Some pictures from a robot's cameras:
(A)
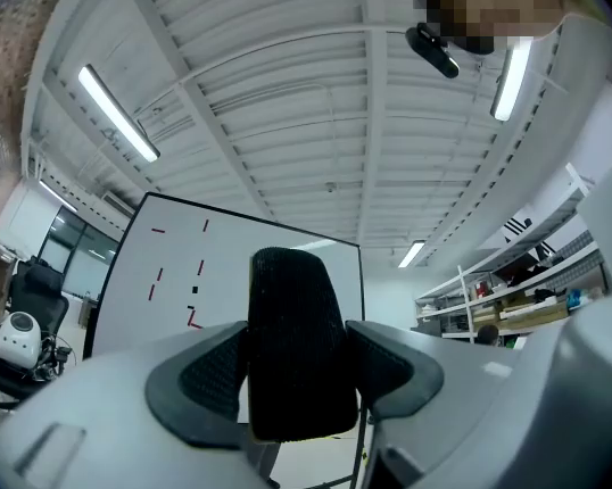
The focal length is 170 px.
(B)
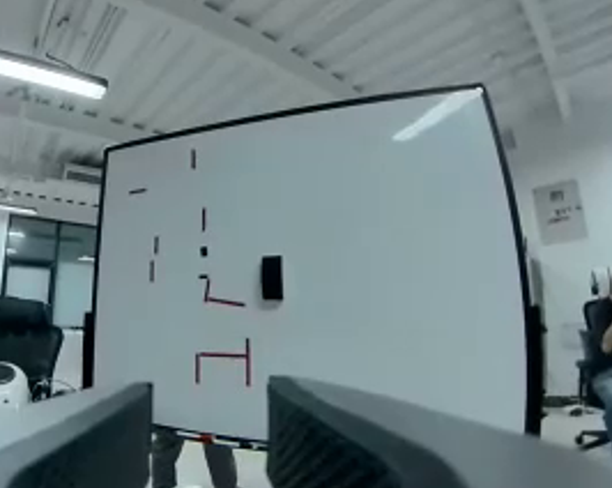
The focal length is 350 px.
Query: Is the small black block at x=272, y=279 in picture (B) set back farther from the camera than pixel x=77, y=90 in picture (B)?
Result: No.
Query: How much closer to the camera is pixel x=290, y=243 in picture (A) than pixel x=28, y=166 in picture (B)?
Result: 2.32 metres.
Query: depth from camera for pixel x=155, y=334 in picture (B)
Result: 0.91 metres.
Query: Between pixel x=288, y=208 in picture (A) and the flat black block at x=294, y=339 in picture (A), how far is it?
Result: 2.73 metres.
